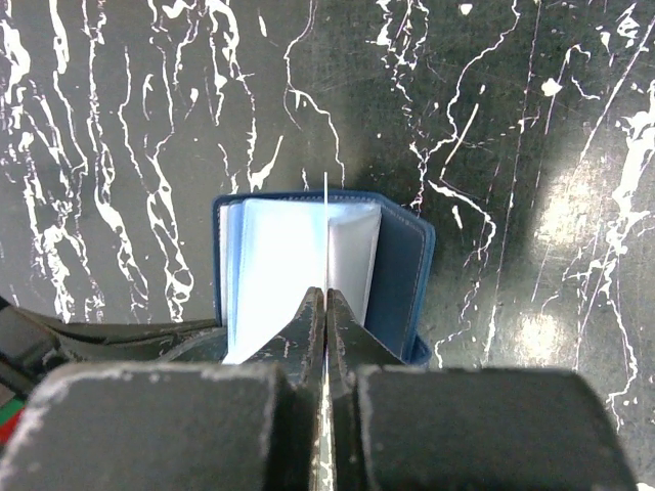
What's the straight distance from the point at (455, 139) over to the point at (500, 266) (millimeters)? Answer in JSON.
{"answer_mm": 62}
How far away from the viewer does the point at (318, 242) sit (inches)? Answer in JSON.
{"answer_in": 6.9}
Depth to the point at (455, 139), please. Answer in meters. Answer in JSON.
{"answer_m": 0.182}
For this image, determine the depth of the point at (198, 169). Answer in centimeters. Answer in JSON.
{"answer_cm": 25.0}
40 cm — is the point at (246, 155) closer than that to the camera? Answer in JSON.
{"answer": true}
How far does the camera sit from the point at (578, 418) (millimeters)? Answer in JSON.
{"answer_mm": 32}
